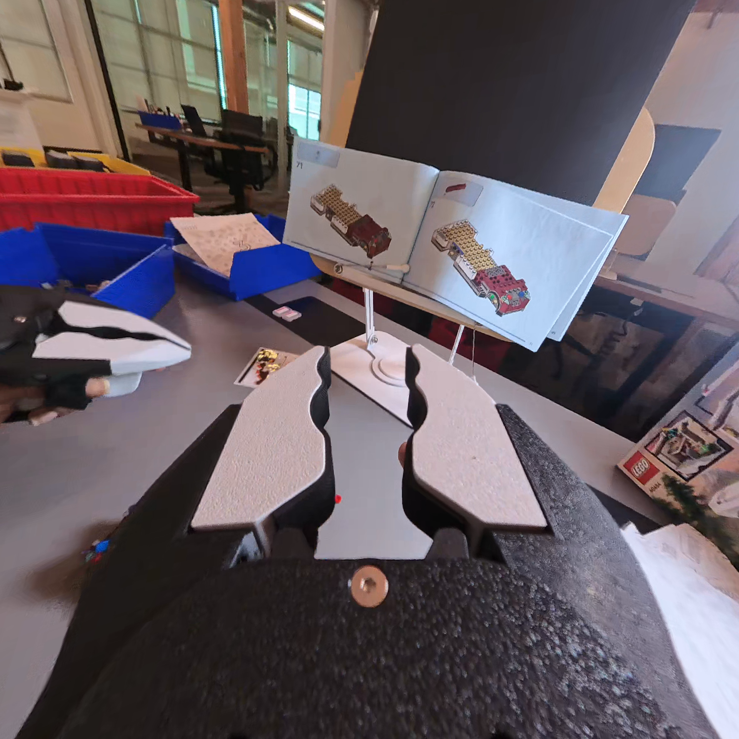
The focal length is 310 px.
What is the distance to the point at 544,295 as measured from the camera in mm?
324

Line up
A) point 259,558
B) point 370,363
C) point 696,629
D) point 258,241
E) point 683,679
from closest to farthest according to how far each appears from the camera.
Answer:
1. point 683,679
2. point 259,558
3. point 696,629
4. point 370,363
5. point 258,241

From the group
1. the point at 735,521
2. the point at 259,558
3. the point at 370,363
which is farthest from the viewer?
the point at 370,363

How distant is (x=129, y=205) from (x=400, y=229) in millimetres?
645

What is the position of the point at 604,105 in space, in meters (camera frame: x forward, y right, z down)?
(0.285, 0.216, -0.242)

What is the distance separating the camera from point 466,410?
0.300 feet

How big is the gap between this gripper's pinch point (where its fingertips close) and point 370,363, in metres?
0.370

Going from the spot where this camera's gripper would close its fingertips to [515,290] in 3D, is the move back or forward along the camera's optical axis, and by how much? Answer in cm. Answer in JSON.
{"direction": "forward", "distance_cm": 18.2}

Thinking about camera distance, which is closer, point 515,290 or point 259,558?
point 259,558

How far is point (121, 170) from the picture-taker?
965 millimetres

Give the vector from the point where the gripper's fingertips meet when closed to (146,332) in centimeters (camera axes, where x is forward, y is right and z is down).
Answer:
(11.2, -18.4, -2.2)

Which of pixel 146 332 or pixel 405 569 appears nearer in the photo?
pixel 405 569

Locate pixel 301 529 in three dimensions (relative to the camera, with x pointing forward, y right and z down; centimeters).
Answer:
(7.2, -1.6, 3.7)

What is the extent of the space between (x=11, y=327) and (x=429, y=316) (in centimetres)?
180.1

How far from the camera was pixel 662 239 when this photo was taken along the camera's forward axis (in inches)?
130.96

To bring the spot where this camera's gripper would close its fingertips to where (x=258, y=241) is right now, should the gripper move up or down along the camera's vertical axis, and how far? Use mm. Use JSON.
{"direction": "up", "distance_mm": 290}

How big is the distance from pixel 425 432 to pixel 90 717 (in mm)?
72

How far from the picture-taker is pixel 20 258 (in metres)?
0.487

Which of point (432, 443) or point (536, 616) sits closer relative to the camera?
point (536, 616)

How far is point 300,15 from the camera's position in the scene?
176.20 inches

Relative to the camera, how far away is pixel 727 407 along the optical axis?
316 millimetres

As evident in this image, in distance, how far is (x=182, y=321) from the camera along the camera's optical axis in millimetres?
534

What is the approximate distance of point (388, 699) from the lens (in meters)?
0.039

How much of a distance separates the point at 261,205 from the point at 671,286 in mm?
4262

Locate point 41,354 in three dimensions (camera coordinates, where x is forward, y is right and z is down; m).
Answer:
(0.211, -0.223, -0.010)

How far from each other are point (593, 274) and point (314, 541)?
371mm

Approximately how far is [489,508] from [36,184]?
110.4cm
